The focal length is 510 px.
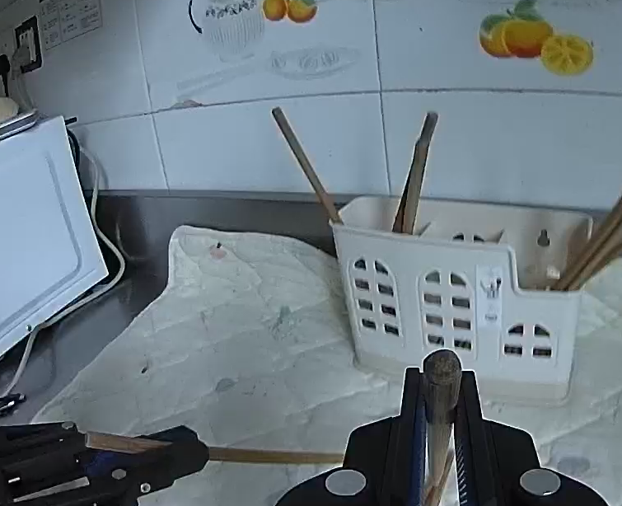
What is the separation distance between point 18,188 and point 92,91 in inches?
7.73

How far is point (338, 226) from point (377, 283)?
0.177ft

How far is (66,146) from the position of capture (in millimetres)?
630

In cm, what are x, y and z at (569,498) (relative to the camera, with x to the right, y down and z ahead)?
(3.8, 3.9, 6.5)

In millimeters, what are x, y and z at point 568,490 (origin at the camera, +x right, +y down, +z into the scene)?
(39, 39, 67)

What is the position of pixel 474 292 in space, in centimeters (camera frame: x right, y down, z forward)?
(11.6, 2.8, 34.6)

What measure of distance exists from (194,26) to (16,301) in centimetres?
40.7

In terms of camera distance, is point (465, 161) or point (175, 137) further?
point (175, 137)

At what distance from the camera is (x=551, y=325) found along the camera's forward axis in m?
0.332

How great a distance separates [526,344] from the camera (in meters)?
0.347

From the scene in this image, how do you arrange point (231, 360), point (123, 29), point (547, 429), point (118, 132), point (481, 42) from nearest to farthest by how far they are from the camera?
point (547, 429) < point (481, 42) < point (231, 360) < point (123, 29) < point (118, 132)

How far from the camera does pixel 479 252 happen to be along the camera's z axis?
329 millimetres

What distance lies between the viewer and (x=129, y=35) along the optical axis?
0.606 m

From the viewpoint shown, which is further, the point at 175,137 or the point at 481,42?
the point at 175,137

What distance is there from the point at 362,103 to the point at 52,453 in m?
0.407

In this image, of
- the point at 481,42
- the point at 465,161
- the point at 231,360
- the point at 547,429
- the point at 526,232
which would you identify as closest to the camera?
the point at 547,429

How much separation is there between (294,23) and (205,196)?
0.804 ft

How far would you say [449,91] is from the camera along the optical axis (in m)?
0.437

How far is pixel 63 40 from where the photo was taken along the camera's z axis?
68.1 centimetres

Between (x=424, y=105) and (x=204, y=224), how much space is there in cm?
32.7

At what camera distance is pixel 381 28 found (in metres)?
0.442

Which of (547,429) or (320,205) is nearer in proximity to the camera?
(547,429)

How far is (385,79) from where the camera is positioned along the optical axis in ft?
1.521
